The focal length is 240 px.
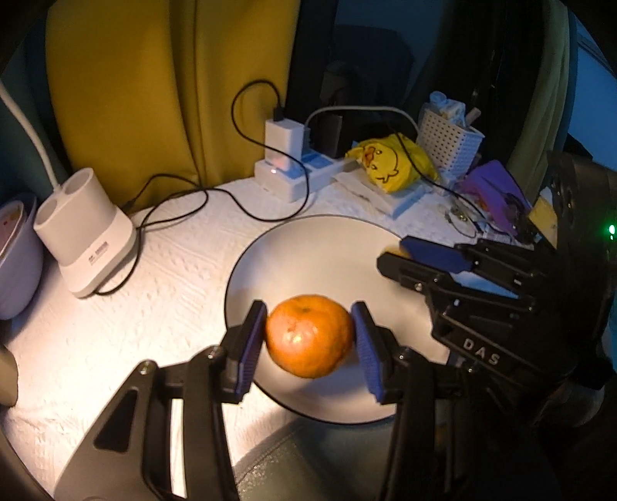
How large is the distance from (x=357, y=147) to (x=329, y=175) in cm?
5.5

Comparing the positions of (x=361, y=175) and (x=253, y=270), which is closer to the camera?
(x=253, y=270)

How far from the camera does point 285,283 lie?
0.192 metres

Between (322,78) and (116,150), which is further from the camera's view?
(322,78)

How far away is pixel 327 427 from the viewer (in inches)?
4.84

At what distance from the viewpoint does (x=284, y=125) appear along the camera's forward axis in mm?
244

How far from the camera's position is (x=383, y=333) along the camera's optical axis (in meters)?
0.083

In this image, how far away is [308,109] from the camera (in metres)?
0.326

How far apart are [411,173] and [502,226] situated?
0.183m

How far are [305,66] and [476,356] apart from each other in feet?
1.229

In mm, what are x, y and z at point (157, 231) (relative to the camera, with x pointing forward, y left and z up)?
(220, 163, 18)

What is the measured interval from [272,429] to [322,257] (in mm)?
149

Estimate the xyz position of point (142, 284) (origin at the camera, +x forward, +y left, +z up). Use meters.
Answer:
(0.175, 0.150, -0.033)

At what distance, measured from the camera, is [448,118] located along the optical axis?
298 millimetres

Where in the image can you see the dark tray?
(309, 463)

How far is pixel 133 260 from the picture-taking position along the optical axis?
0.189 meters

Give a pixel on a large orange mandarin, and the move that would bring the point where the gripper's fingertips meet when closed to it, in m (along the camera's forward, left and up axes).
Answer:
[309, 335], offset (-0.043, -0.001, 0.001)

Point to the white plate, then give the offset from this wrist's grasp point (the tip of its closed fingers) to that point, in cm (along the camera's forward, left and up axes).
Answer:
(328, 247), offset (8.8, -2.0, 3.6)

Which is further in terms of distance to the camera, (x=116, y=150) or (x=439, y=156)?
(x=439, y=156)

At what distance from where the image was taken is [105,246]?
172mm
